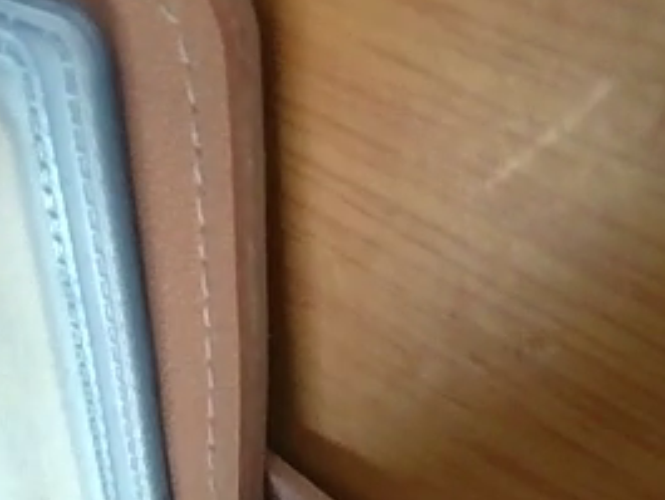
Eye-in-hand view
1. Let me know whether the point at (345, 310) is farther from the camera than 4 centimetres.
Yes.
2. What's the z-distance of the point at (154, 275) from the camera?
7.3 centimetres.
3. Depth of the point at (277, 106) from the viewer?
6.2 centimetres.
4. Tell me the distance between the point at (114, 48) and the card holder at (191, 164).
0.9 centimetres.
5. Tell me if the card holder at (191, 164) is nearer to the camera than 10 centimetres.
Yes.
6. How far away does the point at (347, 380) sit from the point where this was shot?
7.2 centimetres.
